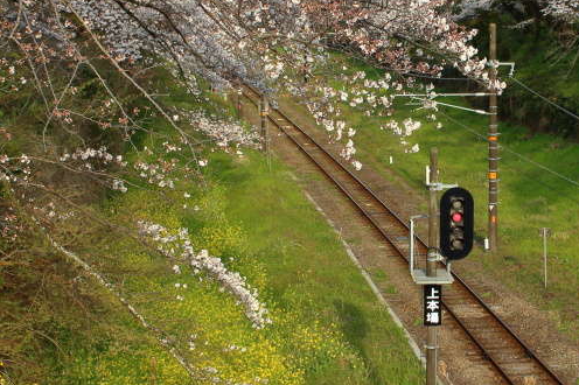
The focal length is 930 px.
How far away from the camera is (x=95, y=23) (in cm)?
1416

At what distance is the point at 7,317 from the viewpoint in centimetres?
1049

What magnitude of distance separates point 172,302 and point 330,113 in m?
5.46

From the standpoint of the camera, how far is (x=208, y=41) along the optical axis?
13.7 metres

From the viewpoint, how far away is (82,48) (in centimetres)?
1656

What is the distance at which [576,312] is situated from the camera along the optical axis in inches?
690

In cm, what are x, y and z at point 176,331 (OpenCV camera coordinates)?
(-128, 162, 1128)

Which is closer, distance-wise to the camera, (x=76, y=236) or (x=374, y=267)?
(x=76, y=236)

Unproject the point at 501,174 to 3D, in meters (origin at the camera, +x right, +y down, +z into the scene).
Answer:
(6.63, -0.55, 28.51)

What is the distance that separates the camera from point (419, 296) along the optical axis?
1844 cm

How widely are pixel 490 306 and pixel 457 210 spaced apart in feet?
23.7

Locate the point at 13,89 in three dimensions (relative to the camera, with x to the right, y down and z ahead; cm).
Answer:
(-326, -126, 1175)

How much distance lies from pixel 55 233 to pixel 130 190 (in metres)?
8.14

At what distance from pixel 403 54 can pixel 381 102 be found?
77 cm

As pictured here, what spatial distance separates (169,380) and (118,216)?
2.33 metres

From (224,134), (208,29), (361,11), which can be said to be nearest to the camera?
(361,11)

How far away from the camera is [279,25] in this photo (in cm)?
1035

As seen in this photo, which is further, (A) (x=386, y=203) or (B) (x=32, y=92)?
(A) (x=386, y=203)

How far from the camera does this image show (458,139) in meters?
33.5

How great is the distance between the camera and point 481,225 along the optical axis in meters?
24.1

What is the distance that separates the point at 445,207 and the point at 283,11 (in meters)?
3.08

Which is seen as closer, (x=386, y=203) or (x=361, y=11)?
(x=361, y=11)

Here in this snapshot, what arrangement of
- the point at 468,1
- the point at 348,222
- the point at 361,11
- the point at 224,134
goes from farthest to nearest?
the point at 468,1 → the point at 348,222 → the point at 224,134 → the point at 361,11
